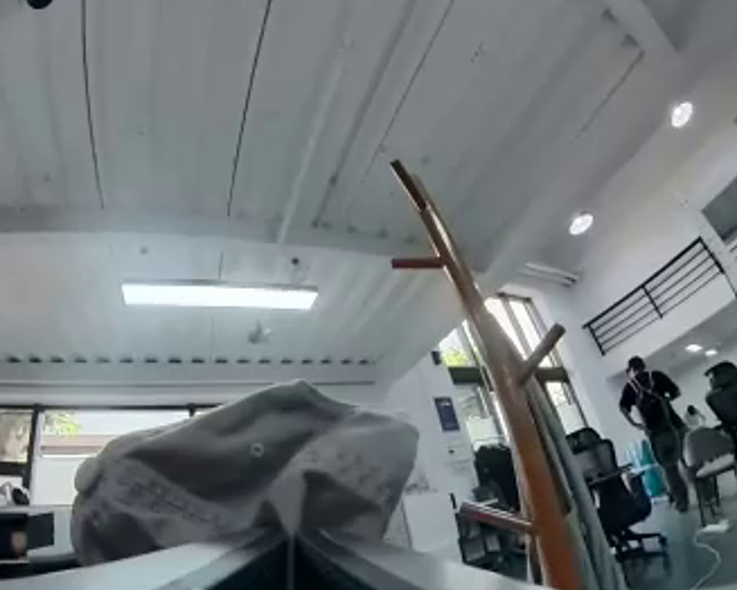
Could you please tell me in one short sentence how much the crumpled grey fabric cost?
I'm sorry, but I can't tell its price from the photo.
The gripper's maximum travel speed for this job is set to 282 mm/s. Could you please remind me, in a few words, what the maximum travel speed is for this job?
282 mm/s
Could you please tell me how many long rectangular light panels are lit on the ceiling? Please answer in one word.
One
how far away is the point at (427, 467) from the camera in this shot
About 3.49 metres from the camera.
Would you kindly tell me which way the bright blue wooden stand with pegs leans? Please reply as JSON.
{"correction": "The wooden stand with pegs is brown, not bright blue.", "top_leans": "left"}
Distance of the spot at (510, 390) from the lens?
It's about 0.40 metres away.
